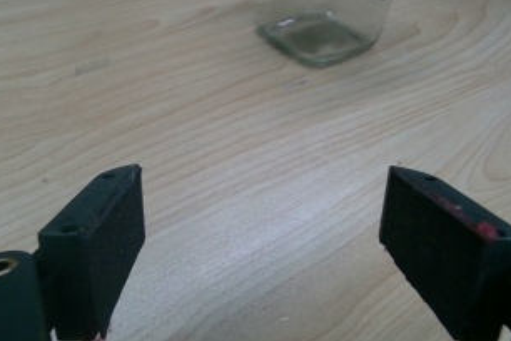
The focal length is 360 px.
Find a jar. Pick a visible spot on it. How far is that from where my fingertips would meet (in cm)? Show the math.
Where the fingertips would meet: at (260, 193), depth ≈ 11.4 cm
Jar: at (311, 30), depth ≈ 26.7 cm
Forward = object depth − fingertip depth = 26.7 − 11.4 = 15.3 cm
Right of the fingertips ≈ 5.1 cm
Down from the fingertips ≈ -10.9 cm
Total distance = √(forward² + right² + down²) = √(15.3² + 5.1² + (-10.9)²) = 19.5 cm
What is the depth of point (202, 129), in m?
0.192
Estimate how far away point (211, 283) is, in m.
0.135
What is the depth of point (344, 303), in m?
0.132
